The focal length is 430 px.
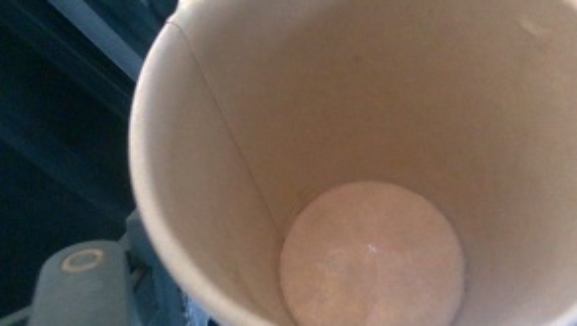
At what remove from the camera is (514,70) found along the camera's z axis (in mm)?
89

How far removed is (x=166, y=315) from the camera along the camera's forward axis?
0.258ft

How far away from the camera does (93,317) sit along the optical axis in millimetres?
60

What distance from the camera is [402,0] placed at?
97 millimetres

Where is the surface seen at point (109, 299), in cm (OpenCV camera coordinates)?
(-2.4, 1.9, 6.3)

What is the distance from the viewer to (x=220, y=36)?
0.089 metres

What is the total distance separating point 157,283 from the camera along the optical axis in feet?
0.251

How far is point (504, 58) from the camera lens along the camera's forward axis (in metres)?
0.089

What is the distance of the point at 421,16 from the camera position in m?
0.099

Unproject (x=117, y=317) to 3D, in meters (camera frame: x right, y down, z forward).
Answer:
(-0.022, 0.020, 0.060)

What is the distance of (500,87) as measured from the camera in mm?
97

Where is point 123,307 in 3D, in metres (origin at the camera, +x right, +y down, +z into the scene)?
(-0.022, 0.019, 0.062)
